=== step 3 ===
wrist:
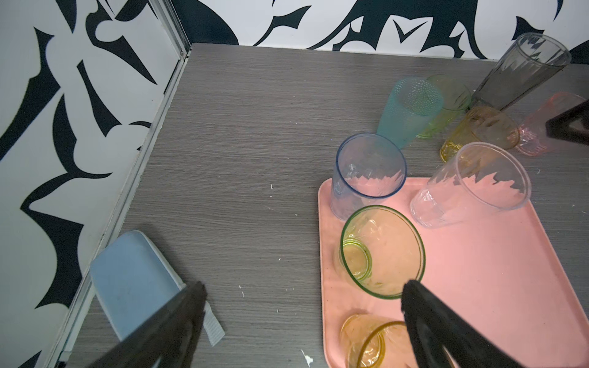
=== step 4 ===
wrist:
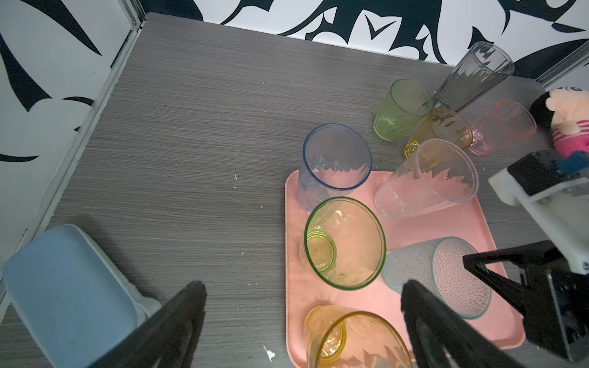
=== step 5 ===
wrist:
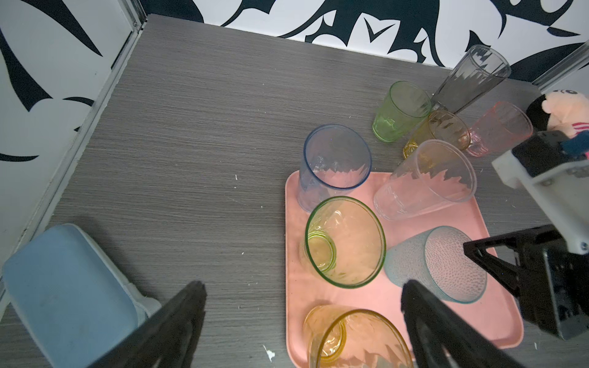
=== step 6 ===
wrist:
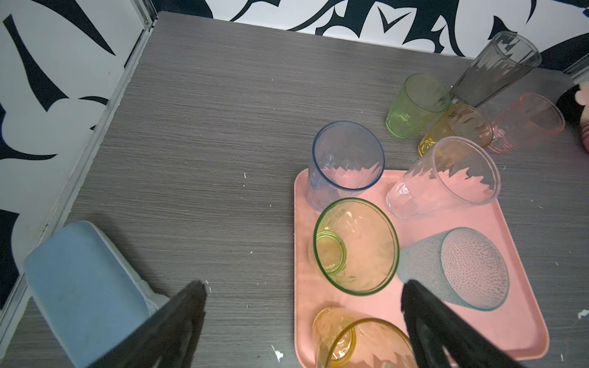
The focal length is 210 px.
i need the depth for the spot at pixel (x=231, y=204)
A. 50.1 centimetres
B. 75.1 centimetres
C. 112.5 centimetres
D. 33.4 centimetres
D
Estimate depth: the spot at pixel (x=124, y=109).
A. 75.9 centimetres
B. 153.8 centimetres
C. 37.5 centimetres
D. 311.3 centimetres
C
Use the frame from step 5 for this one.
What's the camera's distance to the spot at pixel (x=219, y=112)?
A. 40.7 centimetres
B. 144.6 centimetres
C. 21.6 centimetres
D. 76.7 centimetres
A
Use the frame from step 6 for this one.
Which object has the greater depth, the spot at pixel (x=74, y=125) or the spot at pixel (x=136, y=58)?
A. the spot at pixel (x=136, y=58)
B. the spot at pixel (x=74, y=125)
A
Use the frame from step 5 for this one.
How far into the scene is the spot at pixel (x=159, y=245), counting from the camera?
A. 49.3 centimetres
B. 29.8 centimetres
B
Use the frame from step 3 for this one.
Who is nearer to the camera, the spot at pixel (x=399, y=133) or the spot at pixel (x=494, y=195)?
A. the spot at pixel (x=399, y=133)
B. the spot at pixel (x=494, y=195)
B
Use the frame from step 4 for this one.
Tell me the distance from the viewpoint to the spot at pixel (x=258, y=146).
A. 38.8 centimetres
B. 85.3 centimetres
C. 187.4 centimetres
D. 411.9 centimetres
A
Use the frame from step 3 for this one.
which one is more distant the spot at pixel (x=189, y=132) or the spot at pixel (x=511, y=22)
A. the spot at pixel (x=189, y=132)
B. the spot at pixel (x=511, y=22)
B
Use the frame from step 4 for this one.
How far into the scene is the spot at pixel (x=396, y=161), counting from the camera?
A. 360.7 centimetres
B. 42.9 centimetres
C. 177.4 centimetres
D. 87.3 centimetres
B
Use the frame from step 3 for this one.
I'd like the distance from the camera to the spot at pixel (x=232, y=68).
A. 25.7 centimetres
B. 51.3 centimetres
B
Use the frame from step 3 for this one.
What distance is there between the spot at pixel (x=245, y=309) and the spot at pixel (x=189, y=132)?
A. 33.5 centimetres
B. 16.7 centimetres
A
